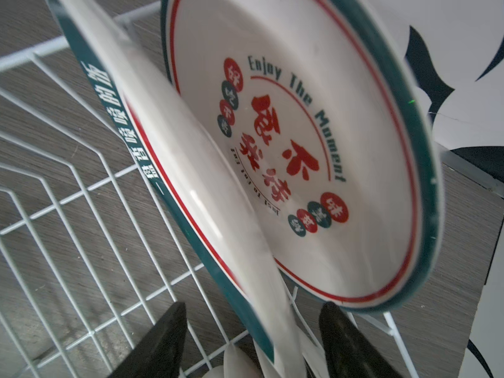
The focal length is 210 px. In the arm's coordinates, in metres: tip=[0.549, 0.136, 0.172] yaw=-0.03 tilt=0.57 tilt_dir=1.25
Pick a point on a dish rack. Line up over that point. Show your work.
Dish rack: pixel (43, 181)
Where the gripper would land: (235, 249)
Gap right in the image ≈ -0.188 m
Gap up in the image ≈ 0.066 m
Image right, in the arm's axes = (cos(yaw), sin(yaw)) = (cos(-0.03), sin(-0.03)) = (1.000, -0.030)
Image up, in the arm's axes = (-sin(yaw), cos(yaw)) = (0.030, 1.000)
Move = gap right × image right + gap up × image up = -0.188 × (1.000, -0.030) + 0.066 × (0.030, 1.000) = (-0.186, 0.072) m
Goal = tip + move = (0.549, 0.136) + (-0.186, 0.072) = (0.363, 0.208) m
Distance to move = √((-0.186)² + 0.072²) = 0.199 m
Already lined up (within 0.02 m)? 0.199 ≥ 0.02, so no
